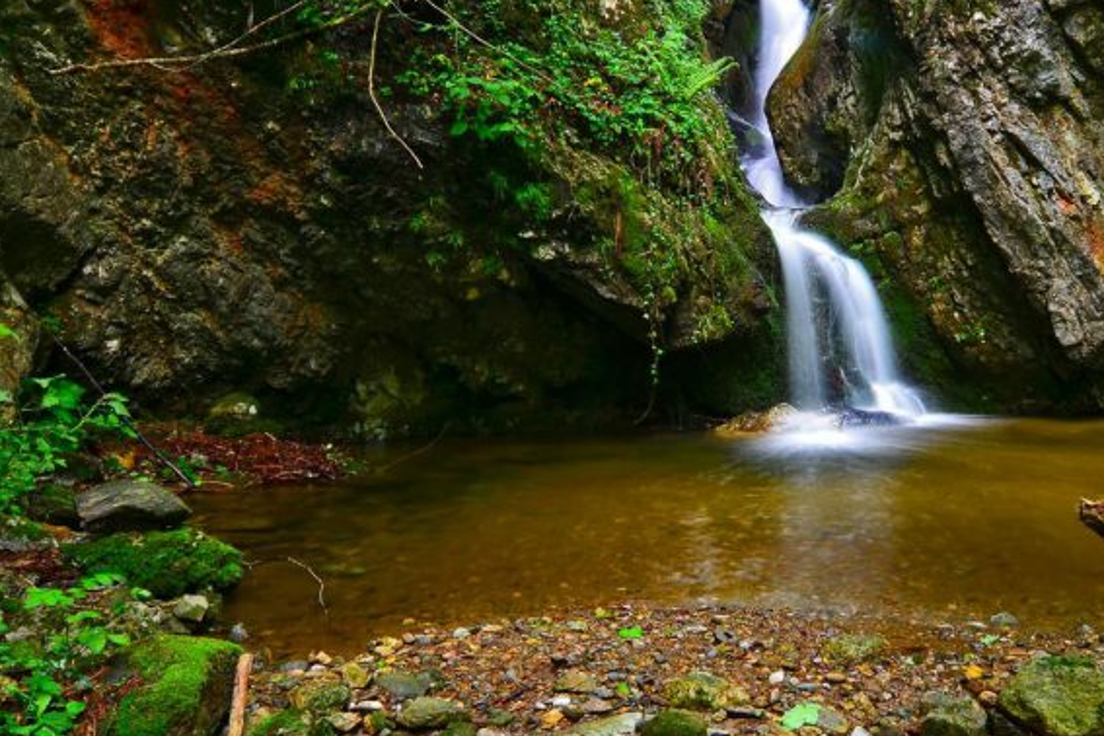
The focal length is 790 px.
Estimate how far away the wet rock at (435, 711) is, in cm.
321.9
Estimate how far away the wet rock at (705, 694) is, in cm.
335.7
